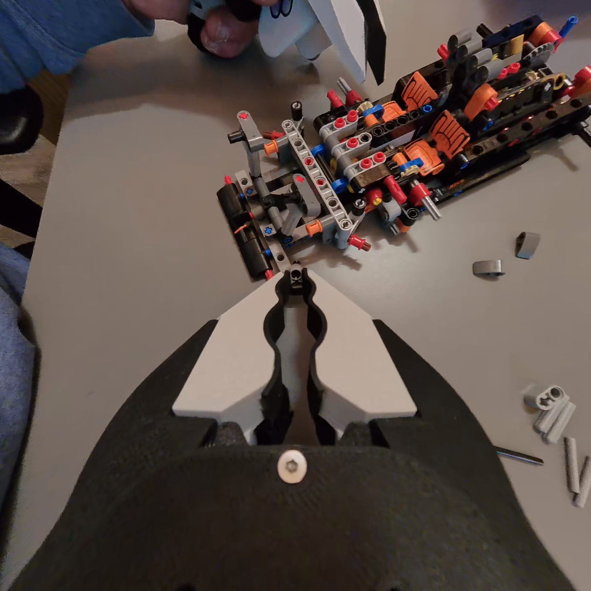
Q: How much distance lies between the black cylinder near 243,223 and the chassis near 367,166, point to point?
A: 8.5 cm.
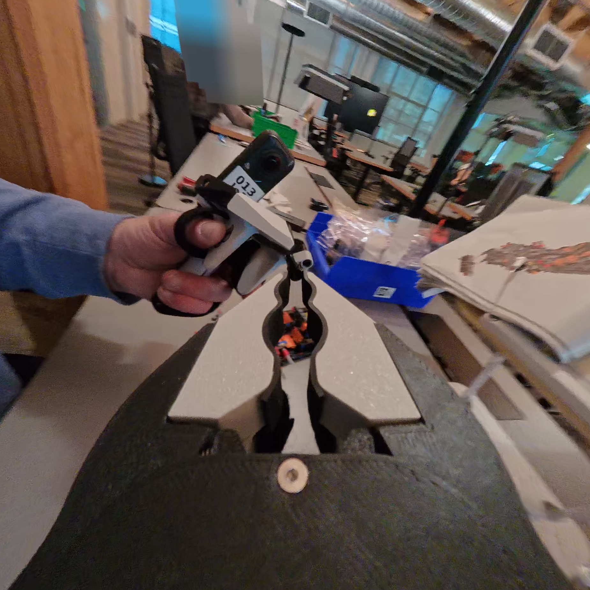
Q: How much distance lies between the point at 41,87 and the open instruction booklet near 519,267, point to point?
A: 74.3 cm.
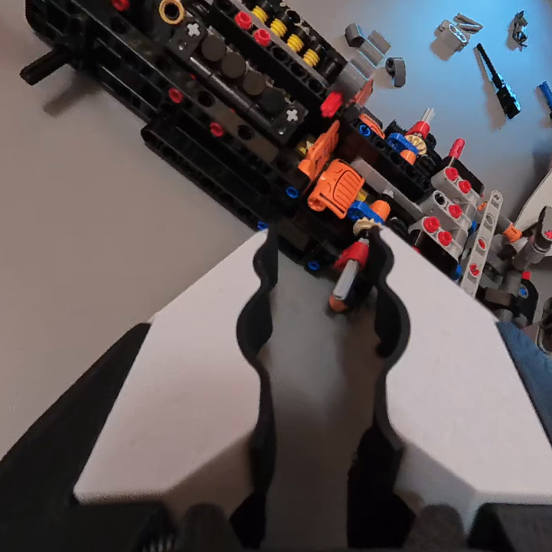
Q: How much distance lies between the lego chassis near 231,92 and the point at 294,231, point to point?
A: 5.1 cm.
